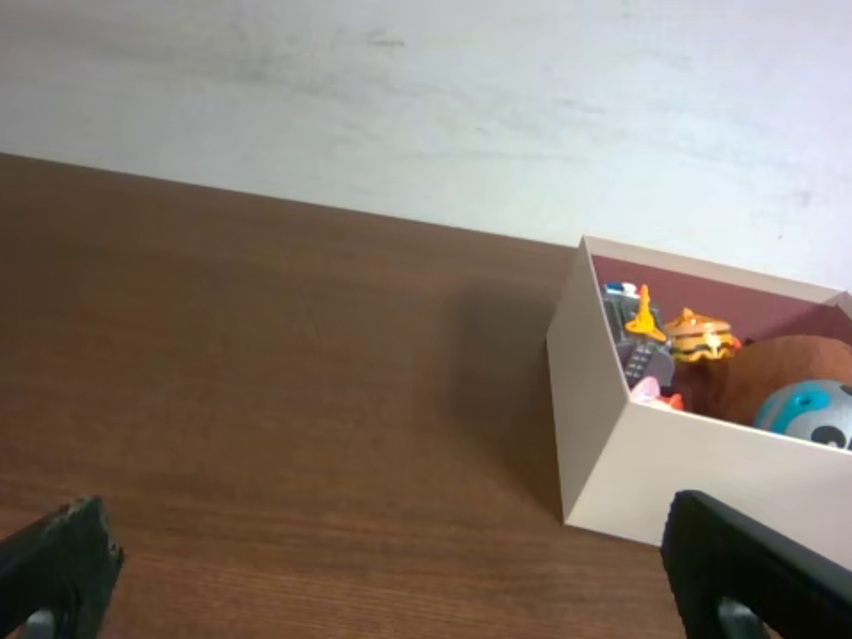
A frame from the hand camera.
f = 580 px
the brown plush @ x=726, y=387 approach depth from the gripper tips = 23.6 centimetres.
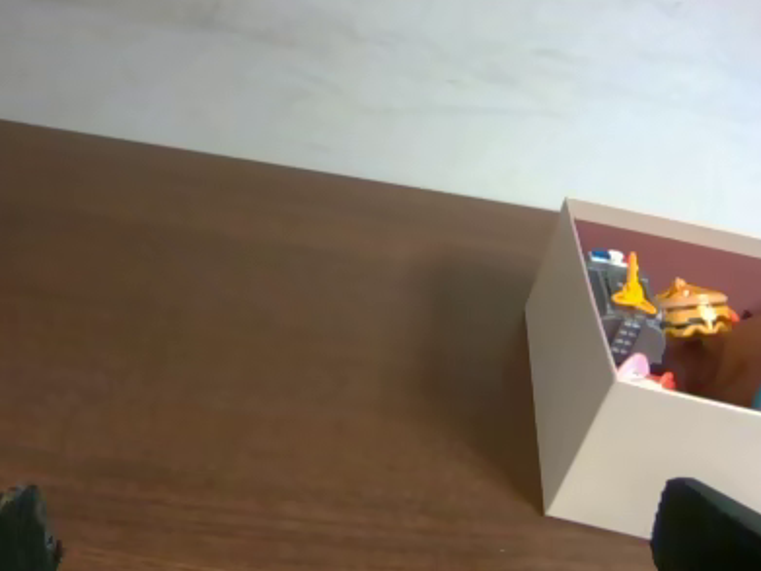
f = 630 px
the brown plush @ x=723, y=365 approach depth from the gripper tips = 23.5 centimetres.
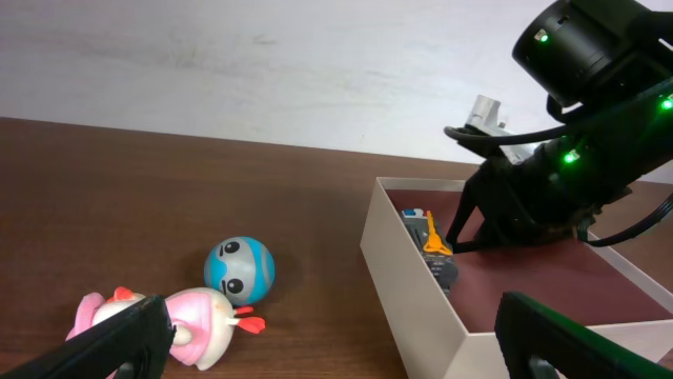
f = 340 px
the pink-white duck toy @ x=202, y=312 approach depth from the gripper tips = 10.2 centimetres.
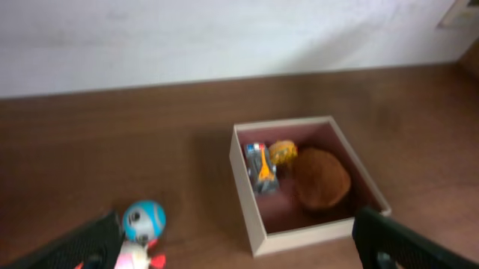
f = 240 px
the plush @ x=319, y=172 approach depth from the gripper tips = 25.6 centimetres.
